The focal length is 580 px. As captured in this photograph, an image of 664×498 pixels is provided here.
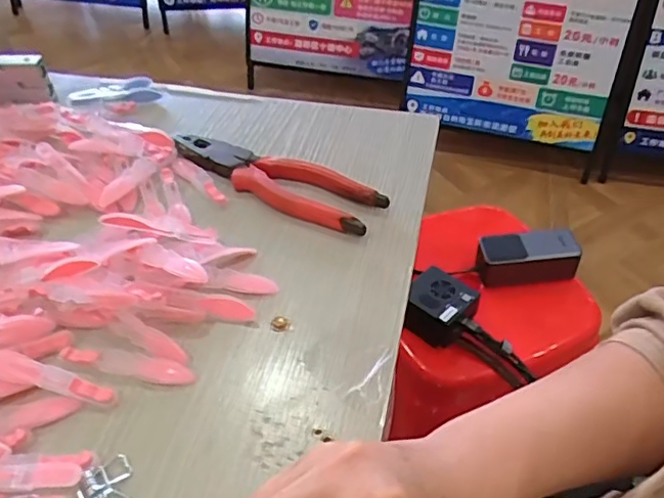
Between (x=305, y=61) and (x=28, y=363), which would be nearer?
(x=28, y=363)

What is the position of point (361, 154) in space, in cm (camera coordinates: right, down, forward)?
(2.5, -7.8, 48.0)

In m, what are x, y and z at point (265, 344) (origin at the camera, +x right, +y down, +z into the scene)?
(-0.039, 0.057, 0.343)

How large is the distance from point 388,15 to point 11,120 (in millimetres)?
1456

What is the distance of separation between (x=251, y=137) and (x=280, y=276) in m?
0.174

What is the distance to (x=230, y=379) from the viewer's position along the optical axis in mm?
327

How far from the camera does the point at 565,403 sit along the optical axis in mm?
285

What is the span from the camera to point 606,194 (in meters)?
1.589

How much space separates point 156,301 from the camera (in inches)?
13.62

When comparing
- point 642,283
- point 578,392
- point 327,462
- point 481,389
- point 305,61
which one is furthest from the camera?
point 305,61

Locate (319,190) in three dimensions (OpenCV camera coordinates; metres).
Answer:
(-0.009, -0.044, 0.439)

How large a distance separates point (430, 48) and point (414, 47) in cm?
4.1

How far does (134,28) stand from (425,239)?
2.108 m

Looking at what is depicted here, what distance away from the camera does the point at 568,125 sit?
1.529 meters

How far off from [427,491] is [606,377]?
146 mm

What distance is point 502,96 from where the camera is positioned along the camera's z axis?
1.535 meters

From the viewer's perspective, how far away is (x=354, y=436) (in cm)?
30.0

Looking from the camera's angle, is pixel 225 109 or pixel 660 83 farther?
pixel 660 83

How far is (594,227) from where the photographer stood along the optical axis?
1447mm

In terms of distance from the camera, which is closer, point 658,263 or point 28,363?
point 28,363

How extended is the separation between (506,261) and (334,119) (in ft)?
1.015

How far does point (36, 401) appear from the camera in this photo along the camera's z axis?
318 millimetres

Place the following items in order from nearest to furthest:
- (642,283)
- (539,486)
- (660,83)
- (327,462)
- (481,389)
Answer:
1. (327,462)
2. (539,486)
3. (481,389)
4. (642,283)
5. (660,83)
